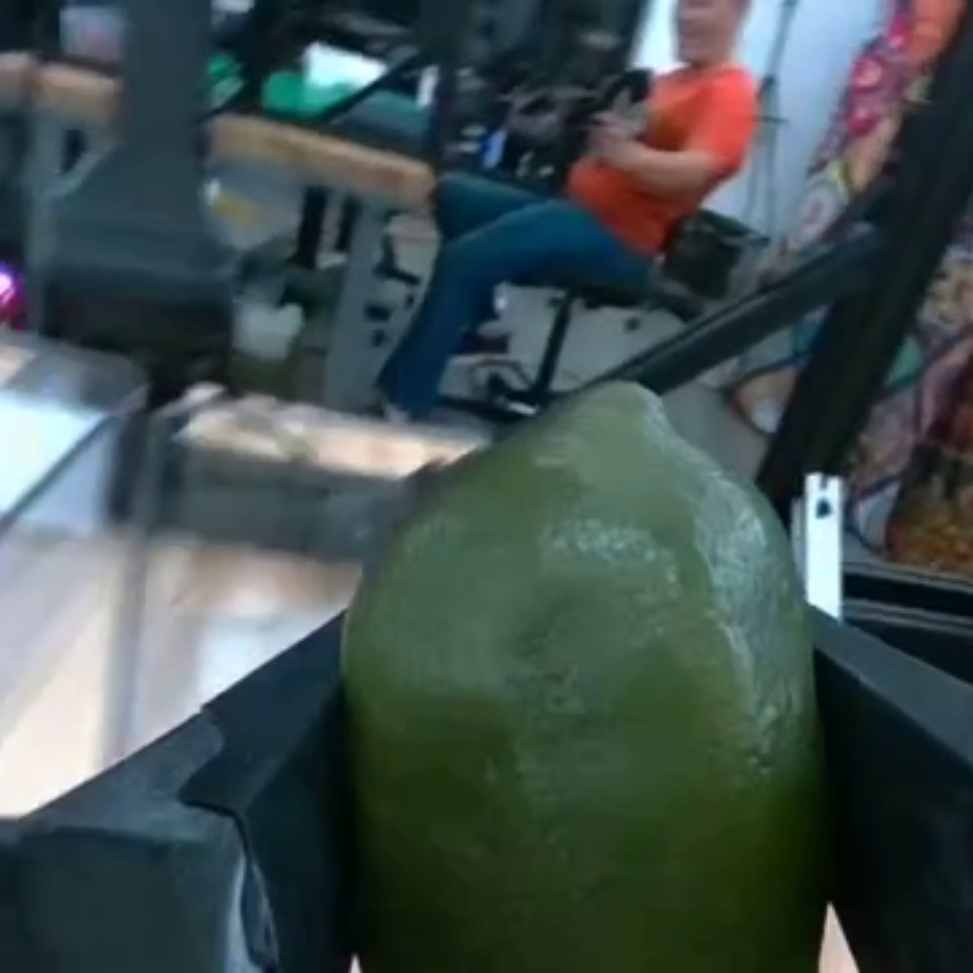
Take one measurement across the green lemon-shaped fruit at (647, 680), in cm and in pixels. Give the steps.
True span ~ 4.4 cm
Edges: (346, 701), (812, 670)
Span in pixels = sqrt((812 - 346)**2 + (701 - 670)**2) = 467 px
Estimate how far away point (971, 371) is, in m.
2.396
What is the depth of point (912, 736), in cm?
7.4
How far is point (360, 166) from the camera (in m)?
1.619
